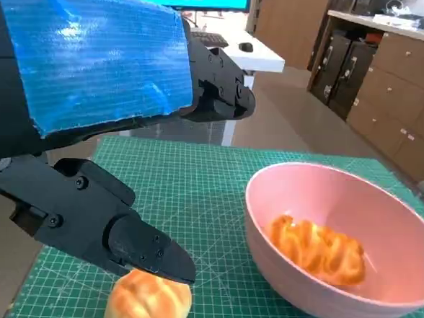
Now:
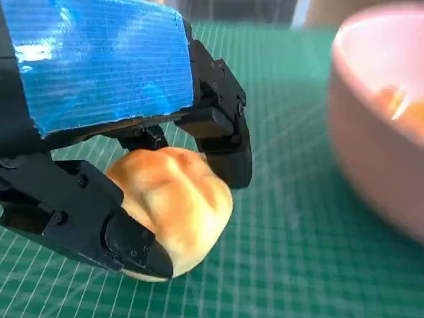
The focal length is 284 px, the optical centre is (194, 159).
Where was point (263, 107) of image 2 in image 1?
[206, 215]
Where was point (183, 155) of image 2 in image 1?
hidden
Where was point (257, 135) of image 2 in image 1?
[202, 240]
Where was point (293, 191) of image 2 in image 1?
[227, 283]
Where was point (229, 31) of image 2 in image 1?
[179, 147]
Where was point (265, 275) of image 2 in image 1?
out of view
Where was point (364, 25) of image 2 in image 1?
[263, 177]
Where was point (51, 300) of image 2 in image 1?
out of view
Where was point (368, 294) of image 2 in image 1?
out of view
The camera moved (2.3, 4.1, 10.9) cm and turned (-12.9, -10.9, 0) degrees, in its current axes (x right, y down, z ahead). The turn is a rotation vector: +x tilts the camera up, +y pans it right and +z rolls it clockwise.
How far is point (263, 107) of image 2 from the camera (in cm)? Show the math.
Same point in image 1: (206, 215)
Lens distortion: small
Corrected for the turn = (206, 215) rotated by (12.9, 10.9, 0) degrees = (261, 151)
Disparity in y = 151 − 107 = 44 px
Pixels from centre = 151 − 159 = -8 px
Depth = (focal length × move down − pixels from centre × move ahead) / disparity = (284 × 4.1 − (-8) × 10.9) / 44 = (1164.4 − (-87.2)) / 44 = 1251.6 / 44 = 28.4 cm
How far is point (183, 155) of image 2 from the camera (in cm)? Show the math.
Same point in image 1: hidden, so can't triangulate
Depth by eye ≈ 14.4 cm
